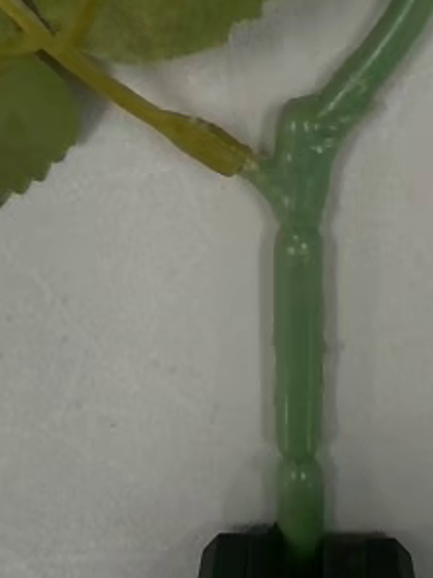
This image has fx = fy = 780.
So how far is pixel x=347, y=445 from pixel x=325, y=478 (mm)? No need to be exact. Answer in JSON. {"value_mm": 5}
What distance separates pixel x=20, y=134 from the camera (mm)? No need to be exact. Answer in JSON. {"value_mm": 88}
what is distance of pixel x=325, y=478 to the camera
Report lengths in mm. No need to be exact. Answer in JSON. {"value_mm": 101}
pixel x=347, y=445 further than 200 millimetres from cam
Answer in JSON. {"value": false}
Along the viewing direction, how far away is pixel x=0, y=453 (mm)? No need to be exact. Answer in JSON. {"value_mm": 107}
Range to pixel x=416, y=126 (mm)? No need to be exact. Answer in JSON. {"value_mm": 82}
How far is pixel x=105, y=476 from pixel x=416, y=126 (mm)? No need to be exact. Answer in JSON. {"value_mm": 60}
